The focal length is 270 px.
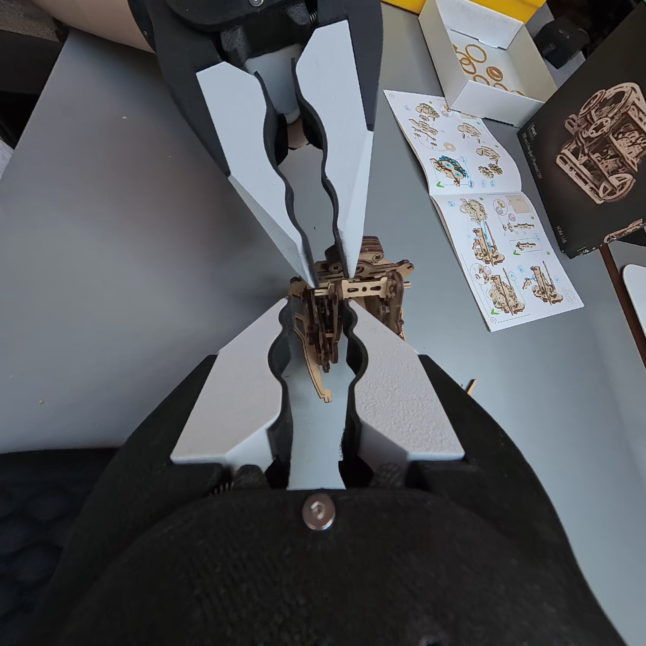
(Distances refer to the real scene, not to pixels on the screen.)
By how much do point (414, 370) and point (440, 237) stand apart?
0.749ft

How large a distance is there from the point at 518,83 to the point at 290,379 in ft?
1.86

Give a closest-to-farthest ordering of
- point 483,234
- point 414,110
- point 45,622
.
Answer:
point 45,622
point 483,234
point 414,110

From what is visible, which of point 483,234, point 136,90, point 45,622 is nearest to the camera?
point 45,622

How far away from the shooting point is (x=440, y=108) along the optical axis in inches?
13.38

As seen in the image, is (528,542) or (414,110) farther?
(414,110)

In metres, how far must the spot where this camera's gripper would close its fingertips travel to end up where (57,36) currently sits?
1.51

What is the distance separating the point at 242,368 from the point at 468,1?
0.60m

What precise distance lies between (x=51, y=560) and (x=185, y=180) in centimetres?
23.7

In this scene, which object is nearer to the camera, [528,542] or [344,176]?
[528,542]

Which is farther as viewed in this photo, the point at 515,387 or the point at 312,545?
the point at 515,387

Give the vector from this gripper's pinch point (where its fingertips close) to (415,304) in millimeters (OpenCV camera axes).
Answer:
(82, -3, 84)

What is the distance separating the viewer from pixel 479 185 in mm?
309

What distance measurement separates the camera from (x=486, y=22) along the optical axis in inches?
16.00

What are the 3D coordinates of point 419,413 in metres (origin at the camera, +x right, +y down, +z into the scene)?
(0.026, 0.024, 0.073)

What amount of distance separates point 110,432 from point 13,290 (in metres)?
0.10

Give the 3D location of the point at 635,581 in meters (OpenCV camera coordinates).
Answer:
(0.242, 0.200, 0.210)

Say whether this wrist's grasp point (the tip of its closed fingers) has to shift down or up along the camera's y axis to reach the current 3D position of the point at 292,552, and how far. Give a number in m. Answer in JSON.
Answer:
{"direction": "down", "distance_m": 0.051}

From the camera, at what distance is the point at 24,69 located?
1.034 feet

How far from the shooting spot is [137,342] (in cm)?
17.0

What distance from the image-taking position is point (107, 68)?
226 mm

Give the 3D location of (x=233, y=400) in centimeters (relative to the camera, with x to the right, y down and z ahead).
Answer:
(-2.5, 2.2, 7.7)

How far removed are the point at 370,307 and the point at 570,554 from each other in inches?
4.82

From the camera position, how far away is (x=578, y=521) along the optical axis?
0.699ft

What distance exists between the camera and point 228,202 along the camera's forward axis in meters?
0.22

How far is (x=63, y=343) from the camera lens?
0.16 meters

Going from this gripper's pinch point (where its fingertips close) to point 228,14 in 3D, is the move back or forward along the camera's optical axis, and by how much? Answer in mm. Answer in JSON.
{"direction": "back", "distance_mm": 48}
